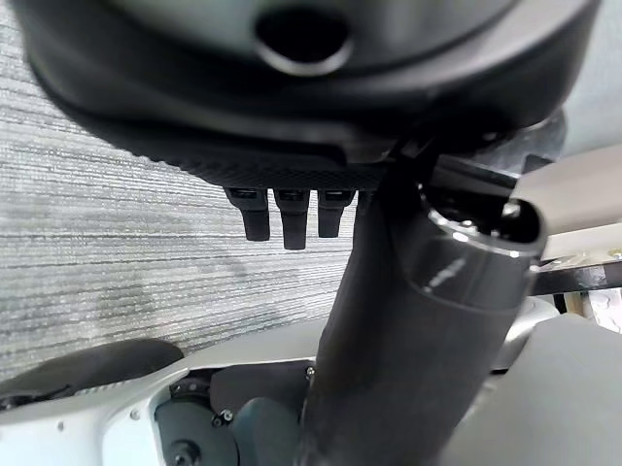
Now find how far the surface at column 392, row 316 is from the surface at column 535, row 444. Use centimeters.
Around 8.7 cm, point to point.

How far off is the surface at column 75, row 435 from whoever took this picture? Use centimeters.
Depth: 11.7 cm.

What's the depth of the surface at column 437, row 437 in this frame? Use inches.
I'd say 2.8 in.

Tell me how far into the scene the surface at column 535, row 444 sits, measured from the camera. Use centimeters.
It's roughly 9.8 cm from the lens.

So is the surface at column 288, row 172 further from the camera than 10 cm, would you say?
no

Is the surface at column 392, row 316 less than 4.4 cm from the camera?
no

